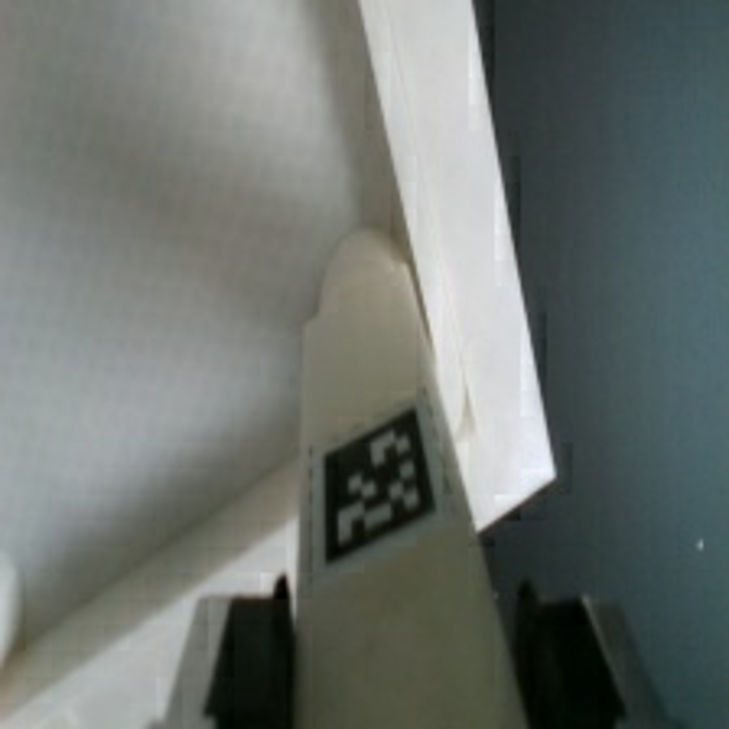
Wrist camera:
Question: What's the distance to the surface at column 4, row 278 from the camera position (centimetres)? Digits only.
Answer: 17.5

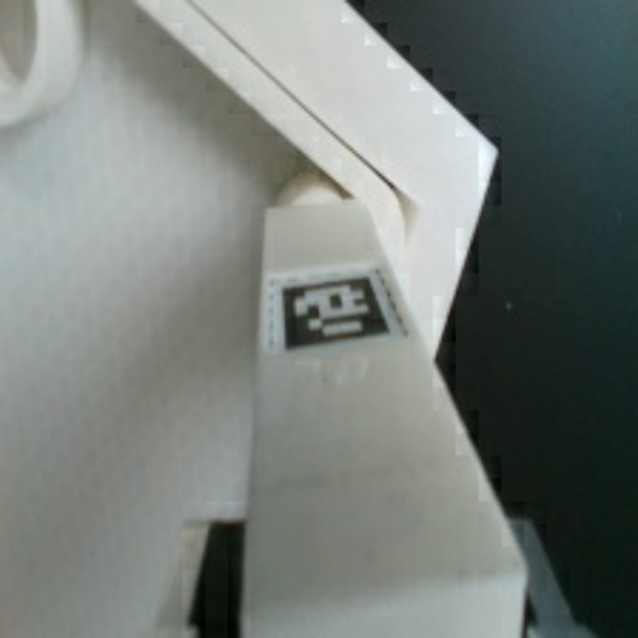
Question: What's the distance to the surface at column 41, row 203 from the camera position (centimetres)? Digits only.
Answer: 15.7

